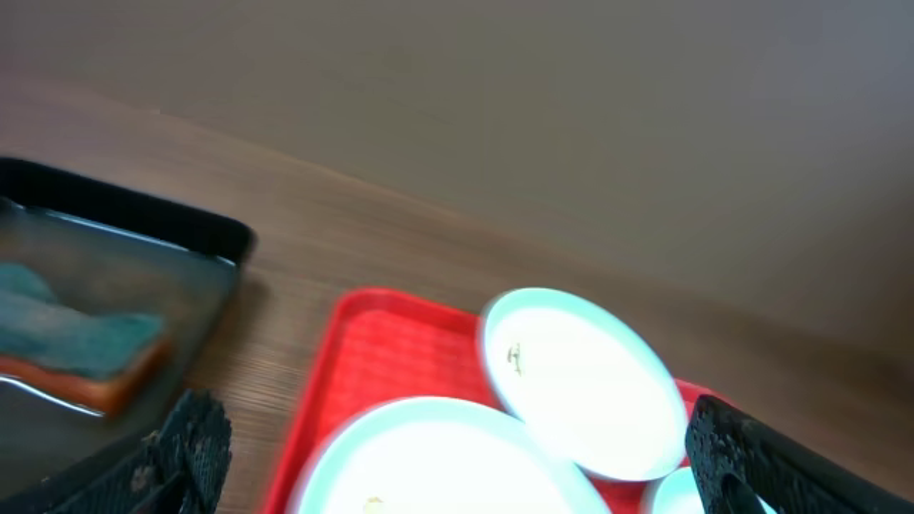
Question: How far left or right of the fingertips is the green sponge? Roughly is fine.
Answer: 189 mm left, approximately.

